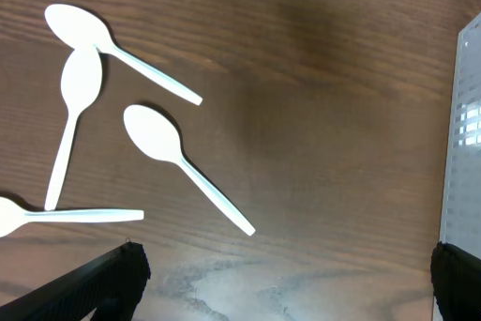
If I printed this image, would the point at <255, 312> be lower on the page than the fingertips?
Yes.
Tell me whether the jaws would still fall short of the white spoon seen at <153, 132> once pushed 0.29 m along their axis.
No
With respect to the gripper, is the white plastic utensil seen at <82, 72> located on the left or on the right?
Easy: left.
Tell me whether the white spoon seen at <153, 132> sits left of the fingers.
Yes
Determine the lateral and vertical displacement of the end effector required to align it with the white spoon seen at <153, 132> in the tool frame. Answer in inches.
The in-plane displacement from the gripper axis to the white spoon seen at <153, 132> amounts to 5.1 in to the left and 1.6 in down.
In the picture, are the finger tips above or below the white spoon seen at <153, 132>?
In the picture, the finger tips are below the white spoon seen at <153, 132>.
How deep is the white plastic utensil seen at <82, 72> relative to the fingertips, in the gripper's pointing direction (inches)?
The white plastic utensil seen at <82, 72> is 8.9 in ahead.
